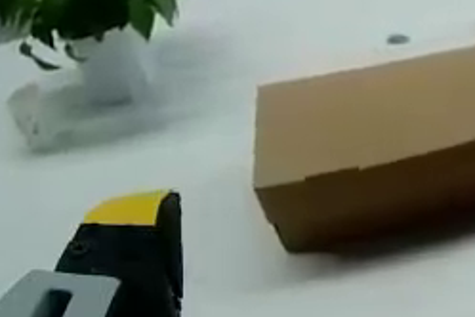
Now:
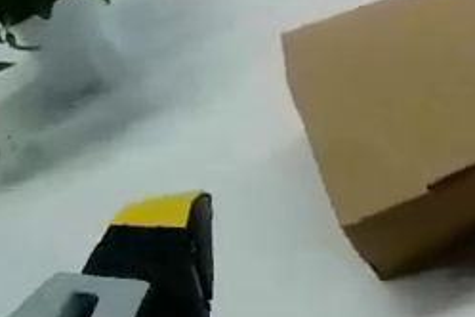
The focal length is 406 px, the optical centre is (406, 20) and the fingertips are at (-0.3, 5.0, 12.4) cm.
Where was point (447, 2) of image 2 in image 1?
[371, 81]
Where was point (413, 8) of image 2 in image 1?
[347, 82]
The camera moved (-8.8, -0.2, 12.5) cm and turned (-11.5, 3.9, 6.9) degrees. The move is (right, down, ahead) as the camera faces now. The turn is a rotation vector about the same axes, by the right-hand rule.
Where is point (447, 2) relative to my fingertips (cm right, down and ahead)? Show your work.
Same point in image 1: (371, 81)
Lens distortion: small
With the camera's turn undone = (371, 81) rotated by (11.5, -3.9, -6.9) degrees = (346, 5)
Shift in x = 346 - 447 = -101 px
Pixels from centre = 346 - 406 = -60 px
Depth = (focal length * move right - pixels from centre * move ahead) / shift = (406 * (-8.8) - (-60) * 12.5) / (-101) = (-3572.8 - (-750)) / (-101) = -2822.8 / (-101) = 27.9 cm
Right of the camera = (x - centre x) * depth / focal length = (447 - 406) * 27.9 / 406 = 2.8 cm
Down from the camera = (y - centre y) * depth / focal length = (2 - 20) * 27.9 / 406 = -1.2 cm
Offset = (right, down, depth) - fingertips = (2.8, -1.2, 27.9) - (-0.3, 5.0, 12.4) = (3.1, -6.2, 15.5) cm
Between the fingers? no
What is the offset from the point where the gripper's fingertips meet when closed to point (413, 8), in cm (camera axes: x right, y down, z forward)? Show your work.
Same point in image 1: (347, 82)
Lens distortion: small
With the camera's turn undone = (347, 82) rotated by (11.5, -3.9, -6.9) degrees = (322, 9)
Shift in x = 322 - 413 = -91 px
Pixels from centre = 322 - 406 = -84 px
Depth = (focal length * move right - pixels from centre * move ahead) / shift = (406 * (-8.8) - (-84) * 12.5) / (-91) = (-3572.8 - (-1050)) / (-91) = -2522.8 / (-91) = 27.7 cm
Right of the camera = (x - centre x) * depth / focal length = (413 - 406) * 27.7 / 406 = 0.5 cm
Down from the camera = (y - centre y) * depth / focal length = (8 - 20) * 27.7 / 406 = -0.8 cm
Offset = (right, down, depth) - fingertips = (0.5, -0.8, 27.7) - (-0.3, 5.0, 12.4) = (0.8, -5.8, 15.3) cm
Between the fingers? no
